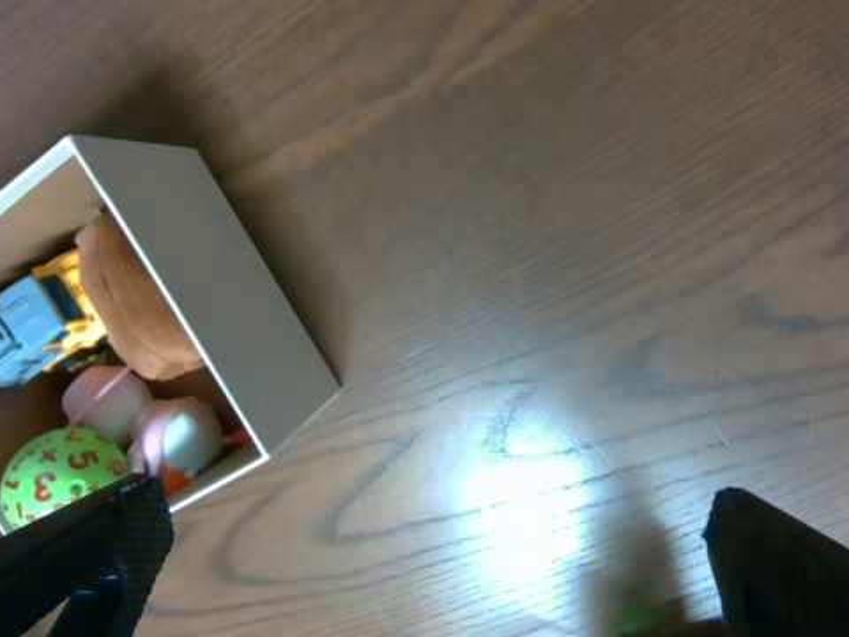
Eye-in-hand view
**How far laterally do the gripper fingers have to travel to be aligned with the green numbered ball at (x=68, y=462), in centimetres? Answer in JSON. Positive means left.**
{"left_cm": 21.4}

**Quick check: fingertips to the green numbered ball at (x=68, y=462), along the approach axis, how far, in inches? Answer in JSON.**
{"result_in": 7.6}

